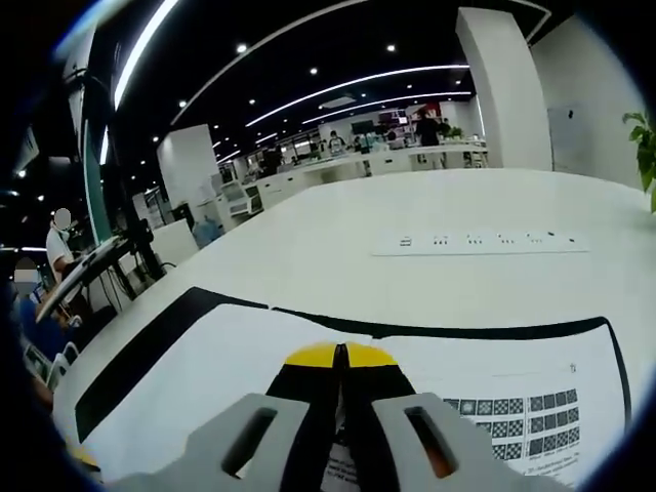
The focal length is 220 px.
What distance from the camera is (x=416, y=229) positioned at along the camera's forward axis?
278 mm

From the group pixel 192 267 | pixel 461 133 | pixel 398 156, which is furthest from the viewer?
pixel 461 133

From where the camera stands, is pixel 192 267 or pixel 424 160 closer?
pixel 192 267

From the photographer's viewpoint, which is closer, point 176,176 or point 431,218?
point 431,218

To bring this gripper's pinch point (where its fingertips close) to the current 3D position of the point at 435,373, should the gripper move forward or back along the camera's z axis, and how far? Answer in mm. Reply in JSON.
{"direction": "back", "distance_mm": 35}

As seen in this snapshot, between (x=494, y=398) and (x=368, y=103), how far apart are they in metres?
6.463

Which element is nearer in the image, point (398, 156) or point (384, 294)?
point (384, 294)

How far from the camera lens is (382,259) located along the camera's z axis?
228 millimetres

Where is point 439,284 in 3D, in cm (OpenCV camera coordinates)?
(8.7, 2.8, 16.8)

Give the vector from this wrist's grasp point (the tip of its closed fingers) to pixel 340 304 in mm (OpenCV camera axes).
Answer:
(-1, -17, 53)

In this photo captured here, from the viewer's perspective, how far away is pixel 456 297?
0.484ft

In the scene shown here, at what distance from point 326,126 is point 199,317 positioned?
19.433 ft

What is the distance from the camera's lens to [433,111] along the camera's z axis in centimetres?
460.4

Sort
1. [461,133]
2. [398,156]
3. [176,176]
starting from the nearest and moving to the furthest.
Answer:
[398,156] → [176,176] → [461,133]

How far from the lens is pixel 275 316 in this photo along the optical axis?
17.6 centimetres

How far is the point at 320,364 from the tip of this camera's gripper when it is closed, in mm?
47

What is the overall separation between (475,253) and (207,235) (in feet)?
12.400

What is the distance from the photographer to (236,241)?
1.458 ft

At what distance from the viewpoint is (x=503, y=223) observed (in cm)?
22.7

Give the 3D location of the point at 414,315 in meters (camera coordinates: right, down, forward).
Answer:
(0.056, 0.046, 0.145)

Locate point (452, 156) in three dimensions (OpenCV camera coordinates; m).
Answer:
(2.358, -1.949, 3.652)

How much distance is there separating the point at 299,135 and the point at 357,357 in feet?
19.839

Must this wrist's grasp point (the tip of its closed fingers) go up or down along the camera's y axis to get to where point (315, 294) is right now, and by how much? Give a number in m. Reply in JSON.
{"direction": "up", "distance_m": 0.022}

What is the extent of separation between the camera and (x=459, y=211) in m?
0.296

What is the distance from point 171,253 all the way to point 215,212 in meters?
2.349

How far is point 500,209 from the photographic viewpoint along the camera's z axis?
27.0 cm

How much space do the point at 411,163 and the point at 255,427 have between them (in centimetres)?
219.2
